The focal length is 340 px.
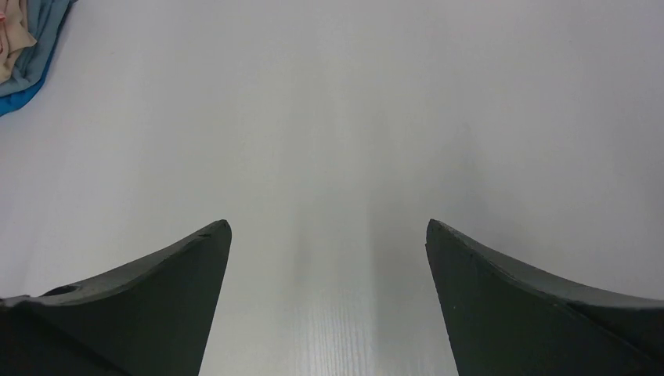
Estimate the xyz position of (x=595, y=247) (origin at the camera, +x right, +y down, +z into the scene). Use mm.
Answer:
(140, 30, 177)

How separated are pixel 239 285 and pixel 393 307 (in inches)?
4.57

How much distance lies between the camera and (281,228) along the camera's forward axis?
0.255 meters

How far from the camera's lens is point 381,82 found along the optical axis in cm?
26.8

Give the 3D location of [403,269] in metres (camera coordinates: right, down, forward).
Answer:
(0.045, 0.049, 0.210)

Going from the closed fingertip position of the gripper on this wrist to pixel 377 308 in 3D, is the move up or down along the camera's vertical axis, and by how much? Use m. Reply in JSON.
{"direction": "down", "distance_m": 0.056}

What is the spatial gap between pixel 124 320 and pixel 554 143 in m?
0.229

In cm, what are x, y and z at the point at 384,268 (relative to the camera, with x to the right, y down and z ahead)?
(3.4, 5.0, 21.5)

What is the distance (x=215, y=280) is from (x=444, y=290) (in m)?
0.088

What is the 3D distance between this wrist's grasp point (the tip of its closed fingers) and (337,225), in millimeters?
89

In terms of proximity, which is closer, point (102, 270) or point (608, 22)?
point (608, 22)

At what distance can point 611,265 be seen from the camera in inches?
6.76

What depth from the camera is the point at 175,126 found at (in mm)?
351

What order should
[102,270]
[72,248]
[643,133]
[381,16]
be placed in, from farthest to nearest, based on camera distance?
[72,248]
[102,270]
[381,16]
[643,133]

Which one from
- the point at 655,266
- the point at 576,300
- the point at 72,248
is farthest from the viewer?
the point at 72,248

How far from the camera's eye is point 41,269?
13.96 inches

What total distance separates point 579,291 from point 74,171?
19.02 inches

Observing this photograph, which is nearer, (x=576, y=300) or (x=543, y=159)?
(x=576, y=300)

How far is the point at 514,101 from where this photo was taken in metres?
0.221

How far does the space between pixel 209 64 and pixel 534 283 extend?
37.4 centimetres

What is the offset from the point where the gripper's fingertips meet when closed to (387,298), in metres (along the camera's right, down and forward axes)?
(0.036, 0.050, 0.058)

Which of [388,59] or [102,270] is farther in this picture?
[102,270]

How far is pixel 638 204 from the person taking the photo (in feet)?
0.578

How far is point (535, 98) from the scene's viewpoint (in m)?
0.216

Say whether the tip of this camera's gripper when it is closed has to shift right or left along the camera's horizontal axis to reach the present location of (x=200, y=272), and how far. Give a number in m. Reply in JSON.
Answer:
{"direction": "left", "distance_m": 0.043}

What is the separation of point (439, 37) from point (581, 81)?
103 millimetres

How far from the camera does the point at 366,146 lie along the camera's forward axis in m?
0.252
